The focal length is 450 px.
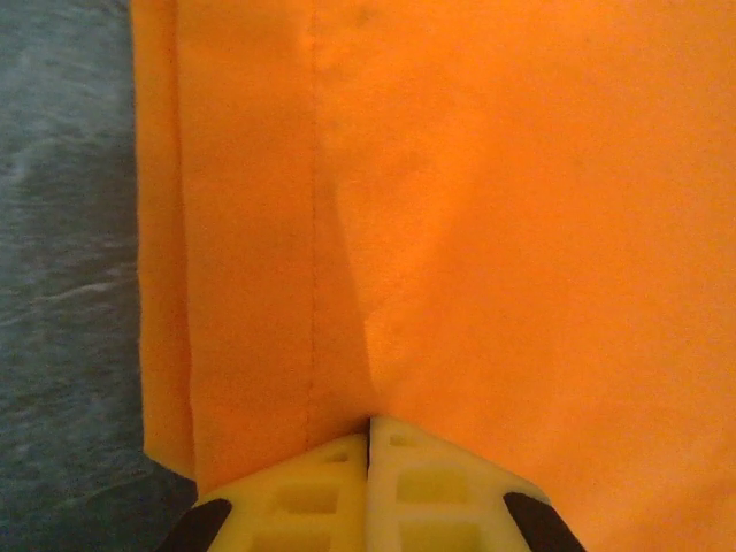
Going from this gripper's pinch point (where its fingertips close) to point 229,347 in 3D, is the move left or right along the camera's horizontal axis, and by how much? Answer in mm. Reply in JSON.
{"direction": "left", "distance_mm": 25}

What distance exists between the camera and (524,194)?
0.107 meters

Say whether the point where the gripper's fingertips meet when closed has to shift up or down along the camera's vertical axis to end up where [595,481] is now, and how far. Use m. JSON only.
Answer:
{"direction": "down", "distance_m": 0.023}

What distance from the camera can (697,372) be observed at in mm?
138

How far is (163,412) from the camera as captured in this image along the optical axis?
3.06 inches

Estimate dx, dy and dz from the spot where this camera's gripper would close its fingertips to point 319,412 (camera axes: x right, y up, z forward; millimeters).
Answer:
(-9, 9, -8)

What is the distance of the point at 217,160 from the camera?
7.5 cm

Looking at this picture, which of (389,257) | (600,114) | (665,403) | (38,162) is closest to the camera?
(38,162)

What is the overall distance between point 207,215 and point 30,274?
2.7 cm

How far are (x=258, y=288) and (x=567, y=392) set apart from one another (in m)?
0.087

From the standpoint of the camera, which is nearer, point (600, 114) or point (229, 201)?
point (229, 201)

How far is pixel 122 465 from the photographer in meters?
0.077

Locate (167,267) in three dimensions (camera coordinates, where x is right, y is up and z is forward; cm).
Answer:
(-3.2, 0.2, 7.5)

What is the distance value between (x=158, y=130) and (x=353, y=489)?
63mm

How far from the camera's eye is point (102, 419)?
0.074 metres

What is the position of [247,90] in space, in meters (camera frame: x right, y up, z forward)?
(-0.019, 0.031, 0.075)

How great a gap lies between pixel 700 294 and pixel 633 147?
0.176 feet

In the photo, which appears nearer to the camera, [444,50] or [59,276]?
[59,276]

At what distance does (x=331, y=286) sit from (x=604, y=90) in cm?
8.5

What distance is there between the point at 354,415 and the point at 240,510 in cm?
3.2

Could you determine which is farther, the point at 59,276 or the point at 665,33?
the point at 665,33

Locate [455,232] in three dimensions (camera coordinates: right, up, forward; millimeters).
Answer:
(20, 10, 98)

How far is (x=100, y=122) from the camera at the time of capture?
0.068 meters

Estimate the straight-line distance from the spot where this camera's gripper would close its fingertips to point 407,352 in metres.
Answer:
0.021

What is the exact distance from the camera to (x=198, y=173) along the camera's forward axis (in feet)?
0.244

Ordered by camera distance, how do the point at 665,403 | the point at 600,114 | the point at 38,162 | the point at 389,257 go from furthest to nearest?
the point at 665,403, the point at 600,114, the point at 389,257, the point at 38,162

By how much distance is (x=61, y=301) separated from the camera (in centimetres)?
6.9
